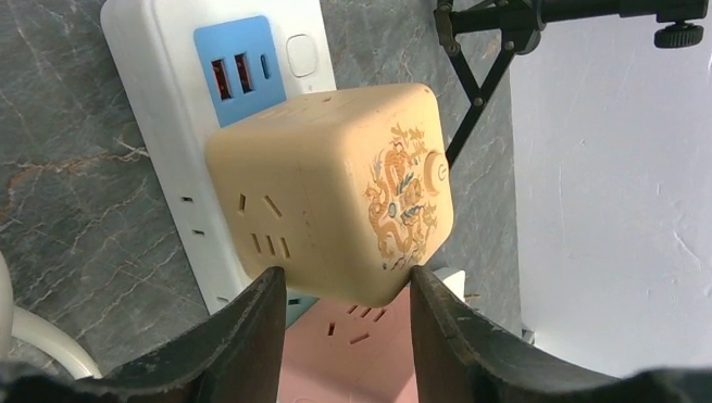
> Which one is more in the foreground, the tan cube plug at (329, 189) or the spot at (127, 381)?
spot at (127, 381)
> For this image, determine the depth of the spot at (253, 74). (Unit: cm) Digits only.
15.9
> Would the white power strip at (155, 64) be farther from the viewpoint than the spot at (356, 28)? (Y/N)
N
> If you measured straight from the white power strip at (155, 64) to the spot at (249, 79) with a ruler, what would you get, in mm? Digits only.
32
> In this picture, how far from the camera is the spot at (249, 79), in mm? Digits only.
160
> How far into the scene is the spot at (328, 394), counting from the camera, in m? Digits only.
0.158
